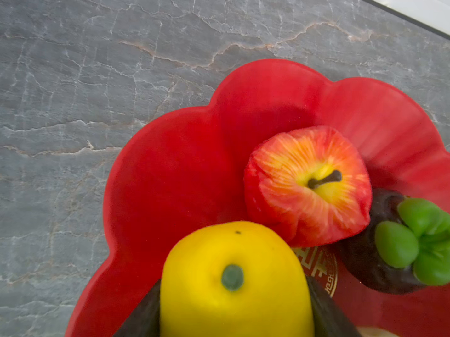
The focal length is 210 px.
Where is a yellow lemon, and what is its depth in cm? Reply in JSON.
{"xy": [236, 297], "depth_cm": 6.4}
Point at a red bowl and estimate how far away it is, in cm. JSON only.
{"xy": [175, 182], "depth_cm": 13.0}
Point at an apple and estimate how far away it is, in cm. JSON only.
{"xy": [307, 187], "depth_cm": 10.5}
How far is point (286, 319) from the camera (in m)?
0.066
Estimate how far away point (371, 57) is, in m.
0.228
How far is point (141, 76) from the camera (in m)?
0.180
